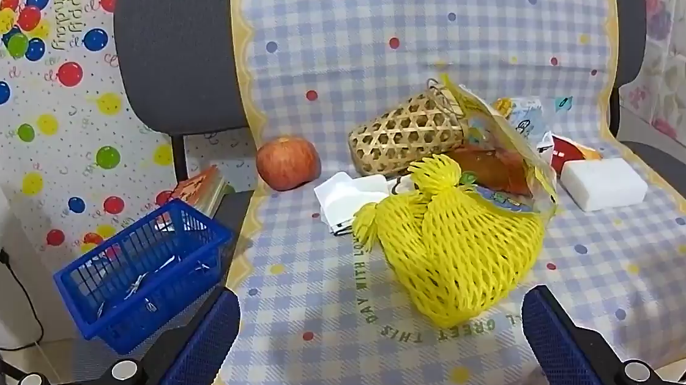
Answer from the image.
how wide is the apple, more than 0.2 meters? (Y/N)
N.
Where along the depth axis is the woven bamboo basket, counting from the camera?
0.439 meters.
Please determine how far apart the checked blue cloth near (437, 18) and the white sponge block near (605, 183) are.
0.301 meters.
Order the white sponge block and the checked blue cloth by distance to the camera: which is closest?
The white sponge block.
